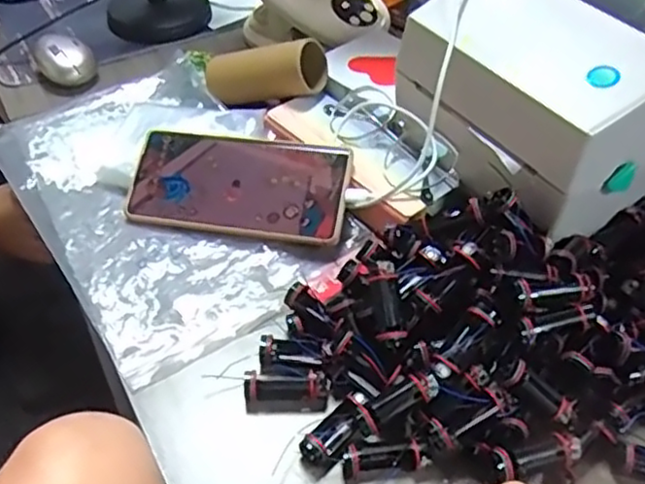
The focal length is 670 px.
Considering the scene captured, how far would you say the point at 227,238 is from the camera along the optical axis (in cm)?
48.4

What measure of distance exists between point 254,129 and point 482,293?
0.755 ft

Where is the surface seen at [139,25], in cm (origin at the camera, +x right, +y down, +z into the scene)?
(-18.6, -21.9, 67.5)

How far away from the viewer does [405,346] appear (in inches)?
15.87

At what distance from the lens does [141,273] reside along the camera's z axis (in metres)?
0.462

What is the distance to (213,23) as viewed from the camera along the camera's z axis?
714mm

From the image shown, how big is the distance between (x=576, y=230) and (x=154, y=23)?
0.454 metres

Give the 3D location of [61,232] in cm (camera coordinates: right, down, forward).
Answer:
(-19.2, -0.7, 48.8)

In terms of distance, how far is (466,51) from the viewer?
1.436 feet

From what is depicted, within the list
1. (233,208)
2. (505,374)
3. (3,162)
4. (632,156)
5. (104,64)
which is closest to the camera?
(505,374)

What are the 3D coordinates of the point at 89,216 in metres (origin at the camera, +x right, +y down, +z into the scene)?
(-0.177, -0.020, 0.505)

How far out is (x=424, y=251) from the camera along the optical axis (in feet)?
1.384

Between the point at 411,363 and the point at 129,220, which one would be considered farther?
the point at 129,220

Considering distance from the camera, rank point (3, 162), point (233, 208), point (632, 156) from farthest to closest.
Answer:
point (3, 162) → point (233, 208) → point (632, 156)

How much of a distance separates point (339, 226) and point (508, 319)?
0.140 metres

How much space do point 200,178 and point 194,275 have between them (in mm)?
81

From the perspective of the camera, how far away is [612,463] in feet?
1.250

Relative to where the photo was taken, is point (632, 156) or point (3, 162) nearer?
point (632, 156)

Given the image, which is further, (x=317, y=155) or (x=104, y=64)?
(x=104, y=64)

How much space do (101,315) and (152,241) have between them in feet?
0.239

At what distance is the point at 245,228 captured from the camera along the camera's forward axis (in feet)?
1.576

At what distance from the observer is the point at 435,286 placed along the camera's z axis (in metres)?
0.399

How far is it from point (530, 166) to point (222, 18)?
0.431 m
